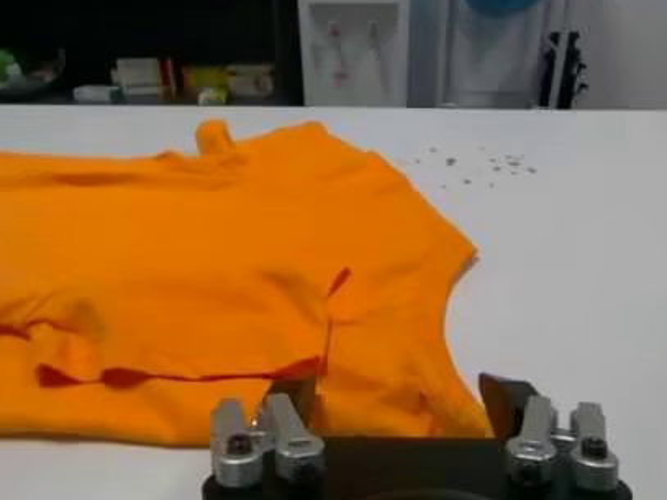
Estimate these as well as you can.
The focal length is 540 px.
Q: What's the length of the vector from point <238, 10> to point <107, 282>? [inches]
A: About 67.4 in.
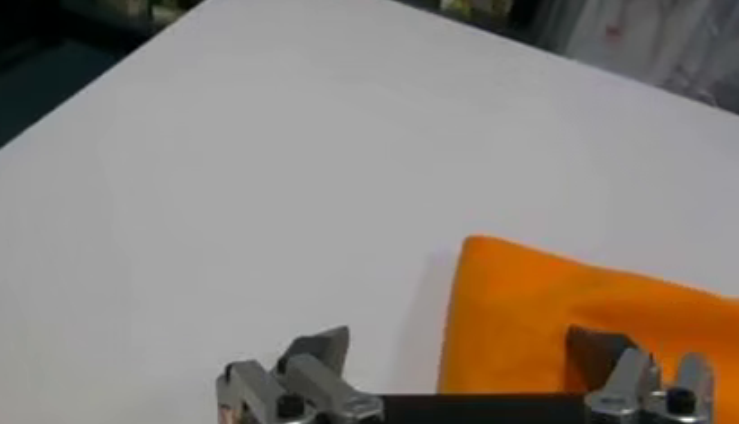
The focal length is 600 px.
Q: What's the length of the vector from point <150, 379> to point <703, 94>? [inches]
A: About 80.7 in.
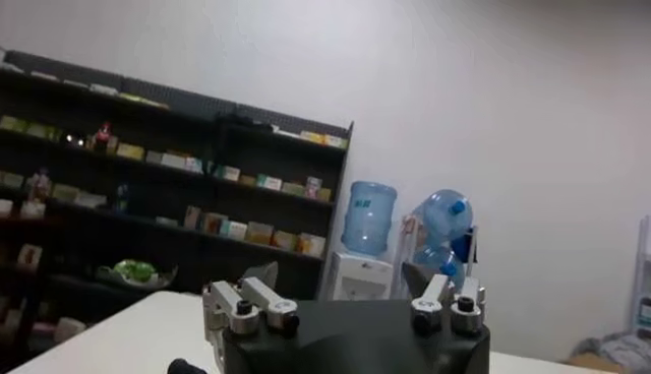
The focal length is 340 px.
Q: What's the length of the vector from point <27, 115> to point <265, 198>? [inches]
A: About 60.0 in.
